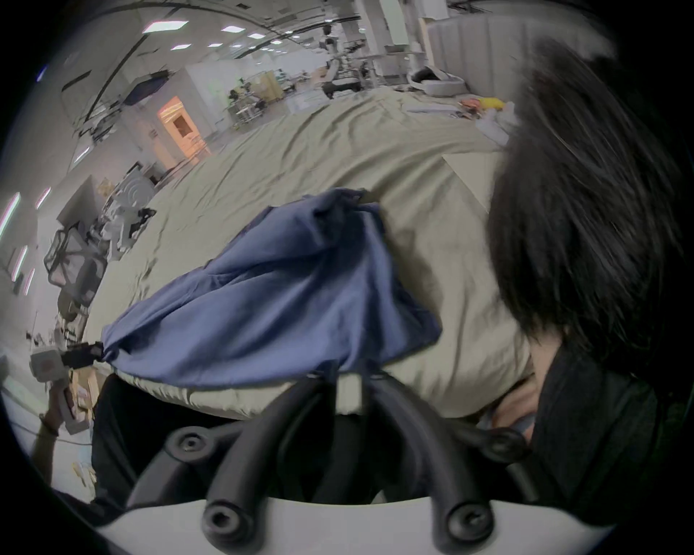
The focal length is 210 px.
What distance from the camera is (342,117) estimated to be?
19.01 inches

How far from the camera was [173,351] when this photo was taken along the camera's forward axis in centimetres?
18.4

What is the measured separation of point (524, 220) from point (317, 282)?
0.168 metres

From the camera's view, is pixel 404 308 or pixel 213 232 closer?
pixel 404 308

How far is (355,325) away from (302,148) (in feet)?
1.424

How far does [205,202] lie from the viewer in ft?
1.353

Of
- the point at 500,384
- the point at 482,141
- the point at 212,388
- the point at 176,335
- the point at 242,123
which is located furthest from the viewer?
the point at 242,123

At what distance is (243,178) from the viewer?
40.9 cm

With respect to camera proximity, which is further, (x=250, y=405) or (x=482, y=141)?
(x=482, y=141)

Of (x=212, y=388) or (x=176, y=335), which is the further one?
(x=176, y=335)

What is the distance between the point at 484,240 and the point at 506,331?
0.098 meters

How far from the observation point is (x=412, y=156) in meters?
0.285

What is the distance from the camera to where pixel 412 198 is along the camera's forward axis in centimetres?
23.7

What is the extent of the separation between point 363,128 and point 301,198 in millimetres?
274

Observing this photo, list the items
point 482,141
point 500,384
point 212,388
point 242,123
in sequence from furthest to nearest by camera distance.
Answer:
point 242,123 → point 482,141 → point 212,388 → point 500,384

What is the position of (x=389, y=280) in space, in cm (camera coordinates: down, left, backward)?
(0.2, -3.5, -16.8)

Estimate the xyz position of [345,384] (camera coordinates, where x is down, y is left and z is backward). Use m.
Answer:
(0.084, 0.002, -0.149)

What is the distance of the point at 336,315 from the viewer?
0.168 metres

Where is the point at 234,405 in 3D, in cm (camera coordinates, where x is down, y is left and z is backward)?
(12.4, 11.0, -15.5)

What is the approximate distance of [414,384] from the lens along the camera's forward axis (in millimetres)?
138

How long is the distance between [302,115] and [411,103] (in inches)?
16.79

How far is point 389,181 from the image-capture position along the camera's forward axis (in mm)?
262

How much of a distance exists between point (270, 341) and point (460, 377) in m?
0.165
